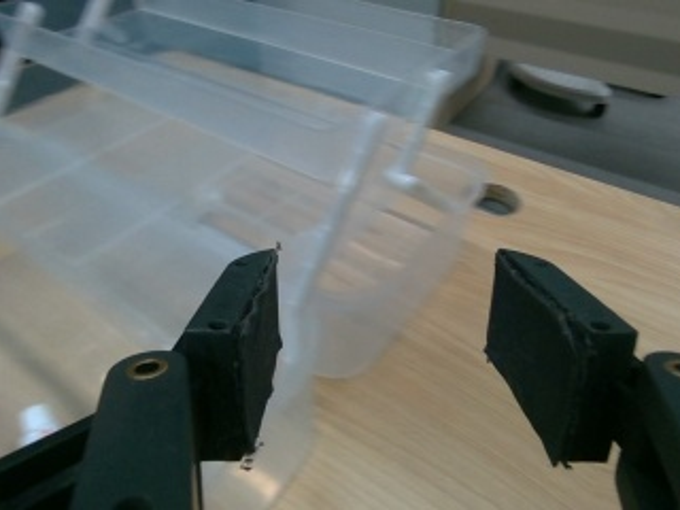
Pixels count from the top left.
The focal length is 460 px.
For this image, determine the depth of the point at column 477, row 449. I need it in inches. 10.4 in
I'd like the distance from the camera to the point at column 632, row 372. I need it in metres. 0.072 m
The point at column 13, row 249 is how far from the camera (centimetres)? 39.9 cm
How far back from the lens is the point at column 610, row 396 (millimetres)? 72 mm
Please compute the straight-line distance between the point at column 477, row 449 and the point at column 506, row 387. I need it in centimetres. 4.8 cm
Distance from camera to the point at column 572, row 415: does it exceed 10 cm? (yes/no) No
